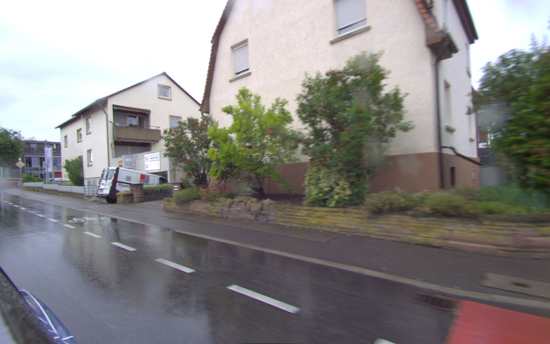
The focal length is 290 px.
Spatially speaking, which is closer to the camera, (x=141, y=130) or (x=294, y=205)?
(x=294, y=205)

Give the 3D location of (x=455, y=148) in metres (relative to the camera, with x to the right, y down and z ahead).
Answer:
(4.55, -0.54, 7.06)

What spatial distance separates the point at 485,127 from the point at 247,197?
6.82m

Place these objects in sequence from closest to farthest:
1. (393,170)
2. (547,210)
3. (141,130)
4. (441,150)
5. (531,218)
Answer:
1. (531,218)
2. (547,210)
3. (441,150)
4. (393,170)
5. (141,130)

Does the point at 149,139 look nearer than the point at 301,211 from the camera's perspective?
No

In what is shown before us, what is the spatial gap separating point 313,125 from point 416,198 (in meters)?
3.30

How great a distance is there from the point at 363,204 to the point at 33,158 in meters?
73.1

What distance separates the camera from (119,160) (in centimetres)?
2106

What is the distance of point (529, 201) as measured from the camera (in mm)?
5082

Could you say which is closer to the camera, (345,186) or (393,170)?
(345,186)

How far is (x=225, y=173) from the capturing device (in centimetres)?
1052

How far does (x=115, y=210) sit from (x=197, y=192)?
13.7 ft

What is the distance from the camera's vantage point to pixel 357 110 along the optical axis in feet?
17.9

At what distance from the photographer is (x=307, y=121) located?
7.80 meters

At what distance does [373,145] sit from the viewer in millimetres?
5983

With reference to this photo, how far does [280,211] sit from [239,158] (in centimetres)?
183

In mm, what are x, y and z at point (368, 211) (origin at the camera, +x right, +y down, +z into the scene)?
(1978, 795, 5767)

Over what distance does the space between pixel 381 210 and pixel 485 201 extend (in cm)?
168

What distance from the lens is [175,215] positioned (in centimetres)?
1034

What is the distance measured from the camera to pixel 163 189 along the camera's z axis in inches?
614

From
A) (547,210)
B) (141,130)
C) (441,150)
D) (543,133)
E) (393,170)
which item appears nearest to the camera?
(547,210)

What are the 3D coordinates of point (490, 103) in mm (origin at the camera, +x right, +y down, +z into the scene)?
(4962, -1484, 6443)

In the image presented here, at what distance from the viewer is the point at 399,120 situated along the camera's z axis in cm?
627
